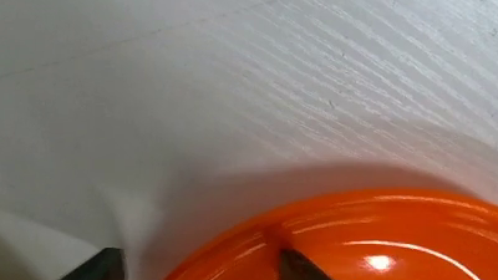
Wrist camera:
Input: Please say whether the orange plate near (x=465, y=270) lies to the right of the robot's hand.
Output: yes
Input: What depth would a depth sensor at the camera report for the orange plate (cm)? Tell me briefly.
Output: Somewhere near 15.0 centimetres.
